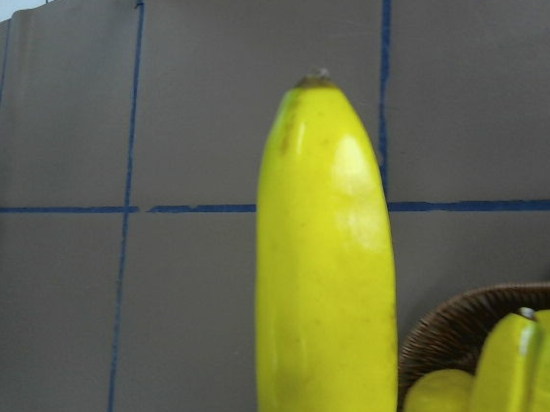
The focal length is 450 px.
**Question:** From the camera's point of view, is point column 36, row 288 or point column 523, row 215 farther away?
**Answer:** Point column 36, row 288

**Question:** what is distance between point column 36, row 288 and point column 334, row 87
Round it.
**Answer:** 77 centimeters

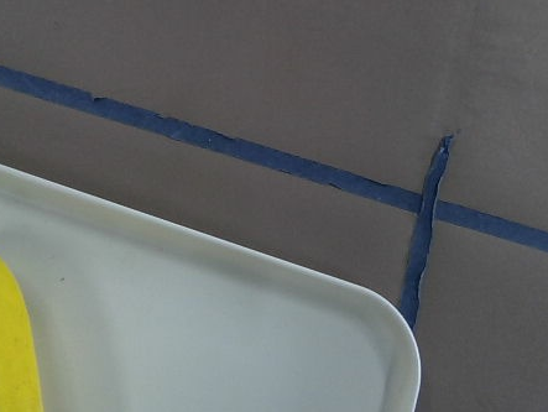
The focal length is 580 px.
**Question:** what is distance between point column 55, row 130 and point column 262, row 73
Round it.
**Answer:** 10 centimeters

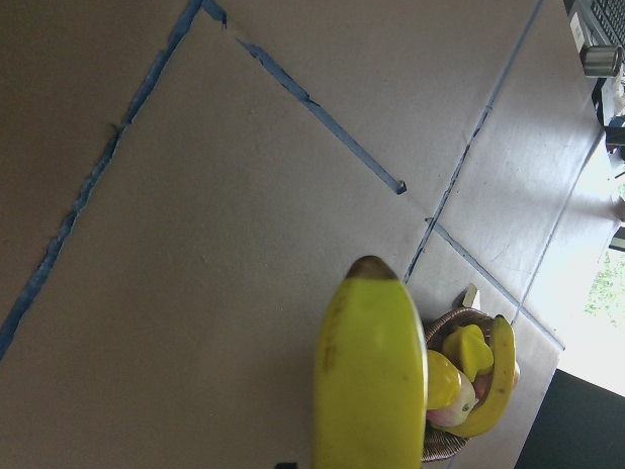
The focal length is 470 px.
**Question:** what is distance between point column 429, row 321 and point column 280, row 154
Round it.
**Answer:** 37 centimeters

